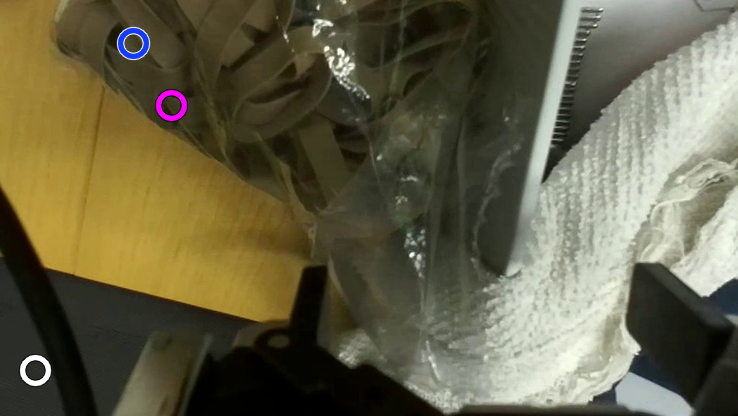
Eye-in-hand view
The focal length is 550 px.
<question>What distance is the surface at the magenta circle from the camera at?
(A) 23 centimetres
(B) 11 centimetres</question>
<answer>(A)</answer>
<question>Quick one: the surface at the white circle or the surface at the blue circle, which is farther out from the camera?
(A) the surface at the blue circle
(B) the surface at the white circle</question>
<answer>(B)</answer>
